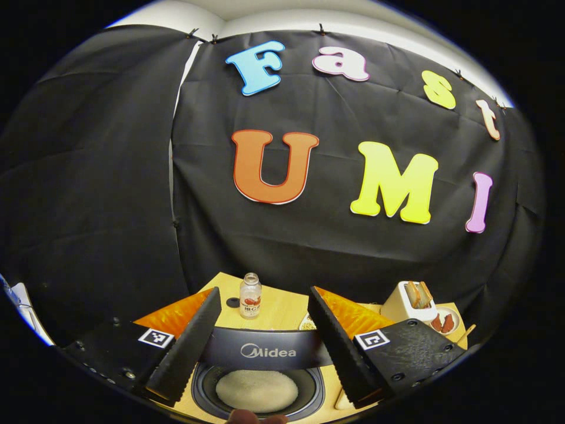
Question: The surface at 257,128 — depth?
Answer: 61.9 centimeters

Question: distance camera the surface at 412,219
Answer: 56.6 centimeters

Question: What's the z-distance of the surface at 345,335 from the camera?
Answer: 7.4 centimeters

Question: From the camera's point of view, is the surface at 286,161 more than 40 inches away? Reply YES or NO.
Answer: NO

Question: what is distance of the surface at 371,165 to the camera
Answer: 57.1 centimeters

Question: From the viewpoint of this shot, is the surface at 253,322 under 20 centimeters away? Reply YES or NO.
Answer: NO

